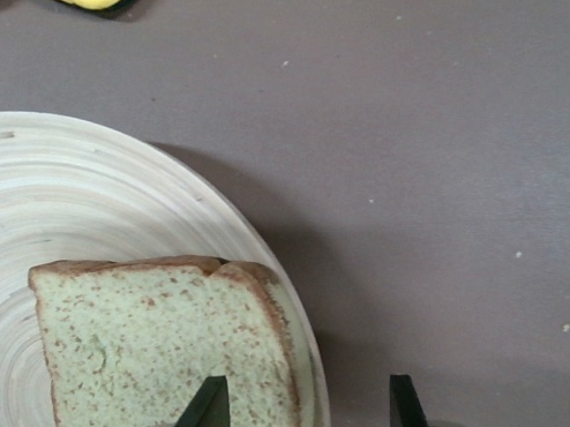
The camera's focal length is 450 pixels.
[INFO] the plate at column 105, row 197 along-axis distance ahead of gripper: 6.7 centimetres.
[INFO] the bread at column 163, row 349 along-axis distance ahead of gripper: 3.4 centimetres.
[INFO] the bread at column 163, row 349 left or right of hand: Left.
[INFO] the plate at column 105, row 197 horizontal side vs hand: Left.
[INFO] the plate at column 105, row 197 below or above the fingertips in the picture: Above.
